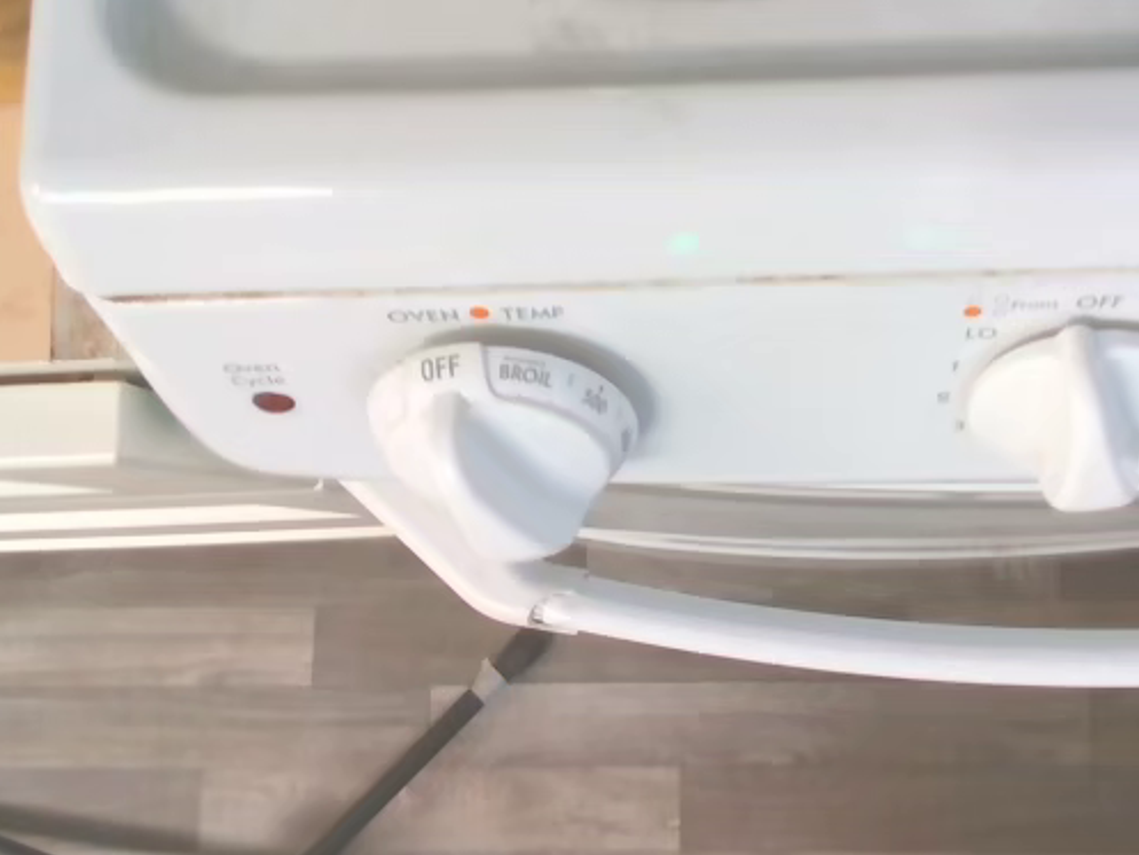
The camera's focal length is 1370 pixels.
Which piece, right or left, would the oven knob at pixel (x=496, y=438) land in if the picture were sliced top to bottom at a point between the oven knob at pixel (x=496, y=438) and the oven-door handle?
Left
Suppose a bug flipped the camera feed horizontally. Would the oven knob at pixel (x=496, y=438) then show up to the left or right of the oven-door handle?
Right
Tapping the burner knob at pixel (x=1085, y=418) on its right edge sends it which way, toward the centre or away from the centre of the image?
Toward the centre
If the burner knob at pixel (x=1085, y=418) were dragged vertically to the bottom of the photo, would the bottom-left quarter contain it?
No
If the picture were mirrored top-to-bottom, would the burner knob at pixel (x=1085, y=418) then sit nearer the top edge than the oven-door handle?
No
